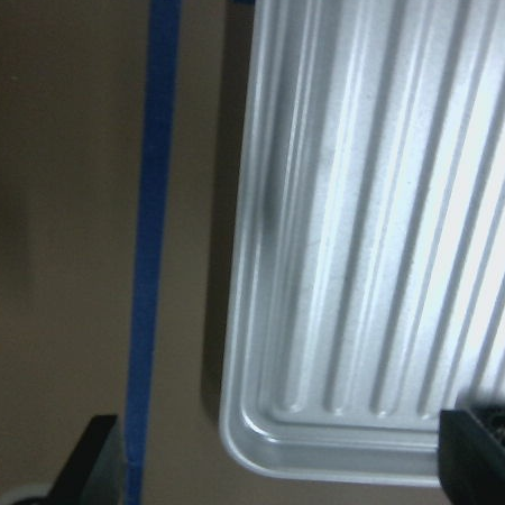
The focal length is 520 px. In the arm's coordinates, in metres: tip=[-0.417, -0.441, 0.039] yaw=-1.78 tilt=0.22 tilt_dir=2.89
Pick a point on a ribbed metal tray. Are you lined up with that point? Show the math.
Ribbed metal tray: pixel (413, 258)
Where the gripper would land: (268, 337)
Error right in the image ≈ 0.054 m
Error up in the image ≈ 0.033 m
Image right, in the arm's axes = (cos(yaw), sin(yaw)) = (cos(-1.78), sin(-1.78)) = (-0.208, -0.978)
Image up, in the arm's axes = (-sin(yaw), cos(yaw)) = (0.978, -0.208)
Move = error right × image right + error up × image up = 0.054 × (-0.208, -0.978) + 0.033 × (0.978, -0.208) = (0.021, -0.060) m
New position = tip + move = (-0.417, -0.441) + (0.021, -0.060) = (-0.396, -0.501) m
Distance to move = √(0.021² + (-0.060)²) = 0.064 m
Lined up (within 0.02 m)? 0.064 ≥ 0.02, so no
